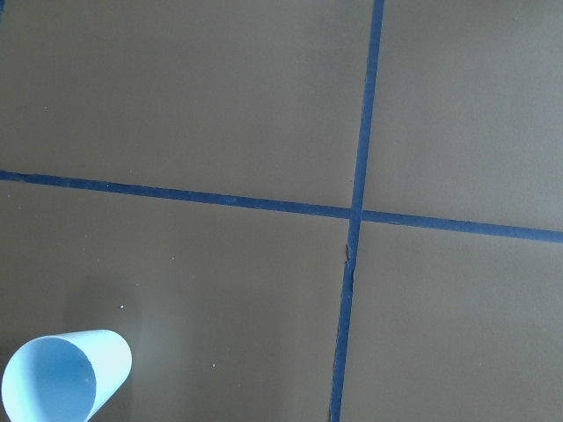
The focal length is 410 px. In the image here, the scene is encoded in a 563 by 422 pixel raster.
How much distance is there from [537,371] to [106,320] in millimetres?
399

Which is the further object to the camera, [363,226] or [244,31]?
[244,31]

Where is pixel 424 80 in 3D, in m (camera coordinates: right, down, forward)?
(0.136, -0.124, 0.390)

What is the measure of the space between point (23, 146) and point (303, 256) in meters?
0.304

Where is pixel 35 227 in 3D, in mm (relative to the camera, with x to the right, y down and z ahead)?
(-245, 17, 403)

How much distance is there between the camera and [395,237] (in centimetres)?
37.8

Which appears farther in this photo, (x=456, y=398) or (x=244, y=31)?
(x=244, y=31)

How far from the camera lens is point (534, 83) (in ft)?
1.257

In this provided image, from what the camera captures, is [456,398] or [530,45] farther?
[530,45]

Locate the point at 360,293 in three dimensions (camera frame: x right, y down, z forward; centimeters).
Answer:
(7.2, 7.7, 37.6)

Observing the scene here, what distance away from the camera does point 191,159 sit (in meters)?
0.399

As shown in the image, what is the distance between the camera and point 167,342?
38.3 cm

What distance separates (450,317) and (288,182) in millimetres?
193

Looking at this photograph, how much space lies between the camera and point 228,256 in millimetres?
387

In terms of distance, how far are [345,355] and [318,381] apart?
1.34 inches

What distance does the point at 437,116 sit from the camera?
0.386 meters

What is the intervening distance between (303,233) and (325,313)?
3.01 inches

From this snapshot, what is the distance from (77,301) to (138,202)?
4.41 inches

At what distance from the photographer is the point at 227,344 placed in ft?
1.244

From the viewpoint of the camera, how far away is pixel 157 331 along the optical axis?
15.16 inches

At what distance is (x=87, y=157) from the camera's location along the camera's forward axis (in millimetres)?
406
